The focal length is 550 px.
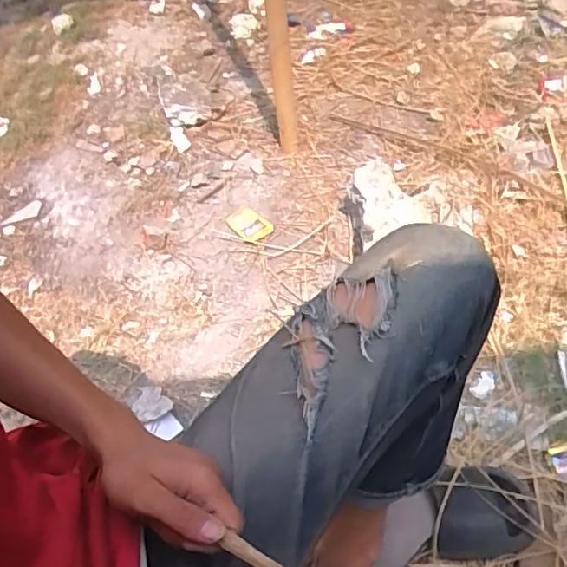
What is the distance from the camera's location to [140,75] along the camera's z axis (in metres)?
1.513

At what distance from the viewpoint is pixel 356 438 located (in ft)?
1.487

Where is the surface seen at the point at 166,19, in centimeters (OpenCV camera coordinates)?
(-35.7, -80.2, 166.9)

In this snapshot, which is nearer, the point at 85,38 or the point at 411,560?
the point at 411,560

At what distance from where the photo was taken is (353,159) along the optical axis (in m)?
1.287

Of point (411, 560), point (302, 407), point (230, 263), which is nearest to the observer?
point (302, 407)

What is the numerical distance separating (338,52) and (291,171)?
17.78 inches

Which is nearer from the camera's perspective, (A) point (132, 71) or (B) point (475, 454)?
(B) point (475, 454)

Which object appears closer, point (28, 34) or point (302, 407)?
point (302, 407)

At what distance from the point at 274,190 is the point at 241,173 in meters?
0.092

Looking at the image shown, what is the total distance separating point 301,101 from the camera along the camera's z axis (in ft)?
4.654

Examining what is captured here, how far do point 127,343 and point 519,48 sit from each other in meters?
1.258

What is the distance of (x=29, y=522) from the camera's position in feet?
1.379

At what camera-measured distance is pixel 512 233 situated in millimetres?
1138

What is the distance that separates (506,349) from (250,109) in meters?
0.855

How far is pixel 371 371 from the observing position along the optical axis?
1.468ft

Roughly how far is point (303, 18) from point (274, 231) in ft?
2.519

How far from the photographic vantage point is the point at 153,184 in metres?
1.294

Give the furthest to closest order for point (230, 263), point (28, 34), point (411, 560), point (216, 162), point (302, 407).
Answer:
point (28, 34) > point (216, 162) > point (230, 263) > point (411, 560) > point (302, 407)

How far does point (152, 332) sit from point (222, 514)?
0.686 metres

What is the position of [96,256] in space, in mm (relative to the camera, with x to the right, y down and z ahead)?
(-398, -58, 1171)

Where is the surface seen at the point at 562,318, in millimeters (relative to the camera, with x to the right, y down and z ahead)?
(500, 63, 987)

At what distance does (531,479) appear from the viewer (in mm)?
804
